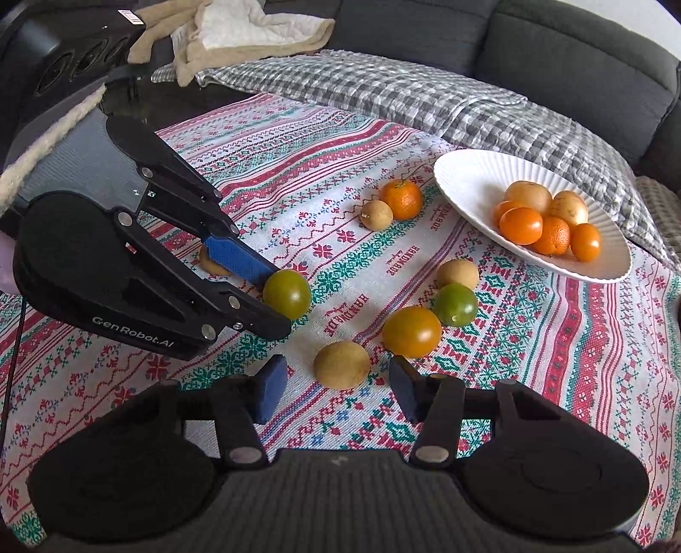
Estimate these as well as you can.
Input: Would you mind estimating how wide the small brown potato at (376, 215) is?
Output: Around 2.6 cm
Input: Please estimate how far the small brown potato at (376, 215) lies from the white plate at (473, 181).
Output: Around 12.9 cm
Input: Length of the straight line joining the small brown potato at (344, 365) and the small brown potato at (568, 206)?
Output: Around 23.9 cm
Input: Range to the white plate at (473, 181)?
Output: Around 28.9 cm
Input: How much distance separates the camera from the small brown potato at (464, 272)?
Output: Around 19.9 cm
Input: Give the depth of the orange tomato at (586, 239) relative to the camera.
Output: Around 19.9 cm
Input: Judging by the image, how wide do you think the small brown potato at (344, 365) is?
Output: Around 2.9 cm
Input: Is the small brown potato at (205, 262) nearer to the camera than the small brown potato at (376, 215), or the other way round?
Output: The small brown potato at (205, 262)
